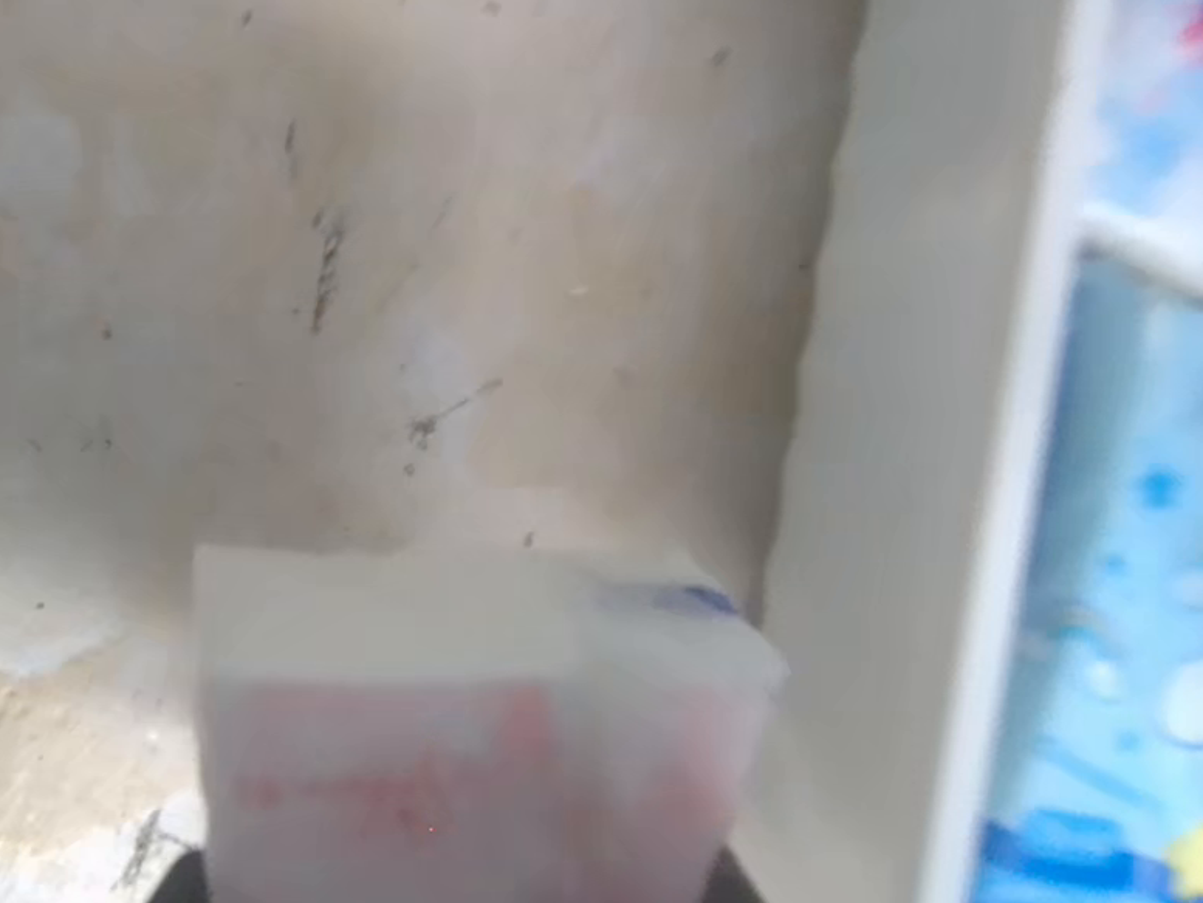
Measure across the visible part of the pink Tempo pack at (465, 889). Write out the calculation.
Real size ≈ 3.6 cm
Edge pixels: (211, 889), (703, 889)
Apparent size = 703 - 211 = 492 px
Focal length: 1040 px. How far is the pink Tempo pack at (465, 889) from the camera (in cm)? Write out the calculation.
Distance = focal length × real size / apparent size = 1040 × 3.6 / 492 = 7.6 cm
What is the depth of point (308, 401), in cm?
15.7
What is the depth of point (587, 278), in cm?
16.5
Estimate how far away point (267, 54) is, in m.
0.155
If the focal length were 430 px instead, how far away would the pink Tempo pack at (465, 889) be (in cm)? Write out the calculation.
Distance = focal length × real size / apparent size = 430 × 3.6 / 492 = 3.1 cm
